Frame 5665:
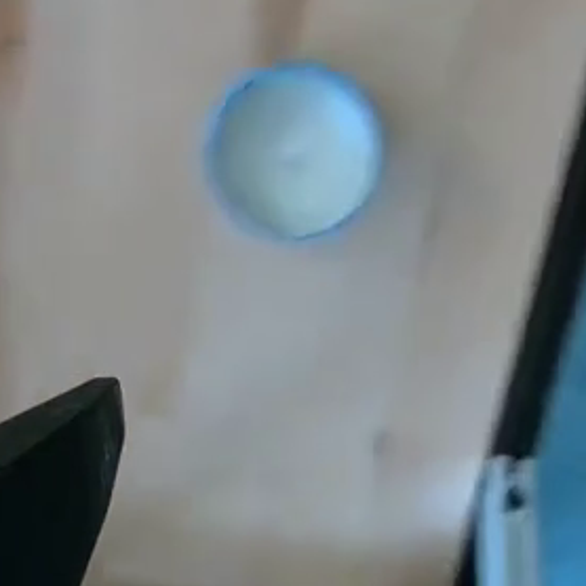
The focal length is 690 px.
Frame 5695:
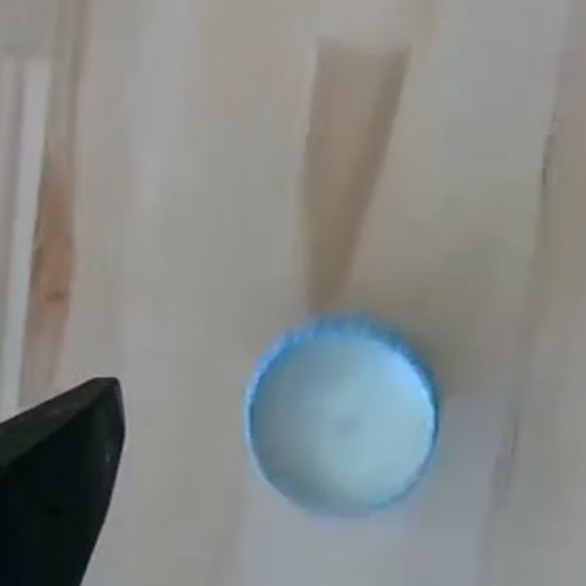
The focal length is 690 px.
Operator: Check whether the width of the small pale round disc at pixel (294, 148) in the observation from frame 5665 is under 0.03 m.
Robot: no
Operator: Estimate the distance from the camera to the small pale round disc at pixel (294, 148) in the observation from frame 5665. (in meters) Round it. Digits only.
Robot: 0.24
